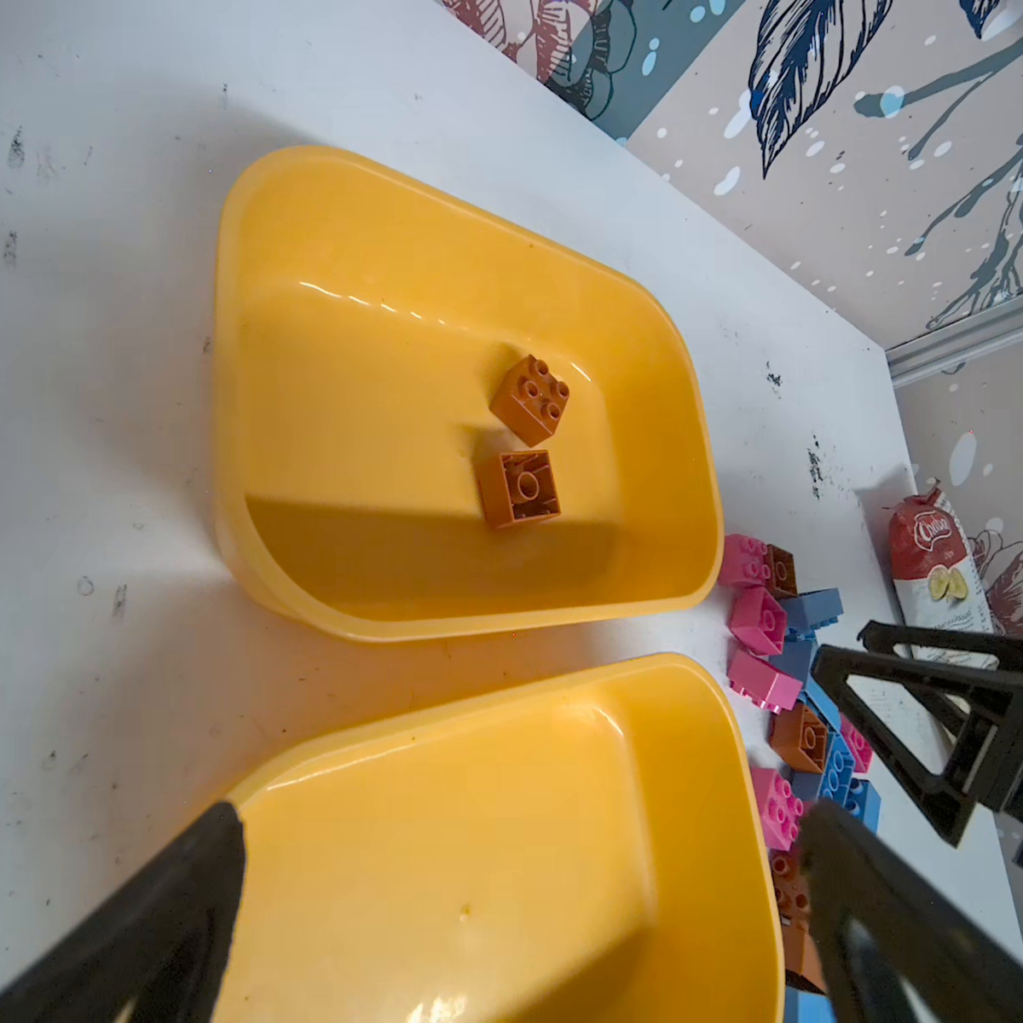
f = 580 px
Stitching this image onto the right end of a panorama, would the blue lego seen at 816,609 sit nearer the stitch line than the far edge?
no
Would moving the gripper rightward in the image take it from the pink lego seen at 759,620 toward the small brown lego seen at 532,399?
no
If the small brown lego seen at 532,399 and the blue lego seen at 816,609 traded places in a tray, with the blue lego seen at 816,609 moving to where the small brown lego seen at 532,399 is, which way in the image would the blue lego seen at 816,609 move, right or left?
left
Should someone behind the camera, looking the same way, grab the pink lego seen at 759,620 with their left or right hand to avoid reaching across their body?
right
Starting a slow downward pan at the top of the picture, which would a viewer see before the other: the small brown lego seen at 532,399 or the blue lego seen at 816,609?
the small brown lego
